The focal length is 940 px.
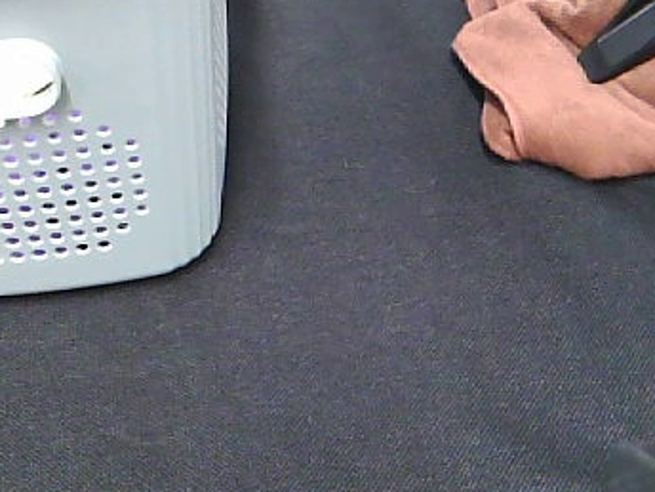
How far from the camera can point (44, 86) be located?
1.200 feet

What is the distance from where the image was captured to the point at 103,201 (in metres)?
0.408

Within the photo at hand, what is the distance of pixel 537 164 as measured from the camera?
52.5 centimetres

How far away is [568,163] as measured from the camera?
0.513 meters

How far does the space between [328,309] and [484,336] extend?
73 millimetres

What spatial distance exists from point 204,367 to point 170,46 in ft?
0.494

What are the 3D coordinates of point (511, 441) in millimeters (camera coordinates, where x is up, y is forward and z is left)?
(-83, 410, -77)

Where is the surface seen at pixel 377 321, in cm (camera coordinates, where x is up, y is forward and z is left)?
(-3.6, 44.9, -2.4)

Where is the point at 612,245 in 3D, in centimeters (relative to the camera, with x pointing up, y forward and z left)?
(0.0, 48.9, -14.0)

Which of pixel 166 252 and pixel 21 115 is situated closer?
pixel 21 115

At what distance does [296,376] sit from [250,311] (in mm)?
43

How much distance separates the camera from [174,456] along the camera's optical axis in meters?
0.397

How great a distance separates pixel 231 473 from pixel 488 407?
116 millimetres

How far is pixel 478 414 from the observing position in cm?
41.8

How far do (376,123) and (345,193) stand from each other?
0.199 feet

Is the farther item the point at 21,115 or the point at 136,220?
the point at 136,220

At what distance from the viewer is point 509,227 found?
1.625 feet

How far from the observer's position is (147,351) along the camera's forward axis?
0.433 m

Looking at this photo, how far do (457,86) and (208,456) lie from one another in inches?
11.07

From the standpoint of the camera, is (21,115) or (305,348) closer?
(21,115)

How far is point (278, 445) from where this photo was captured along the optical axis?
40.3 cm
